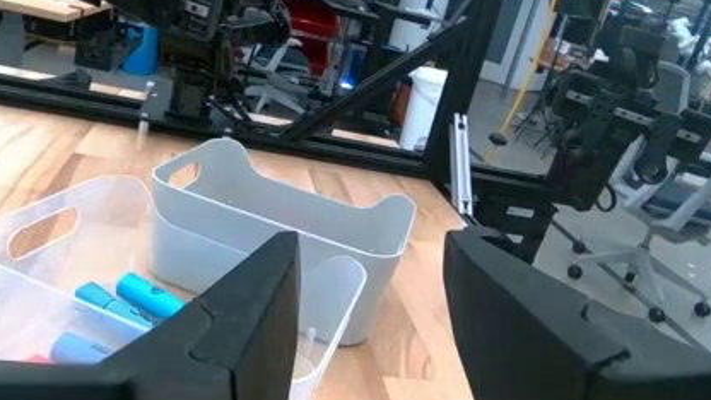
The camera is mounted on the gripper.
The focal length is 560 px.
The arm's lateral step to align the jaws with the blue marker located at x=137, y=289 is 5 inches to the left.
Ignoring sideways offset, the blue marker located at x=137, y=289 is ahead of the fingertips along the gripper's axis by 8 inches.
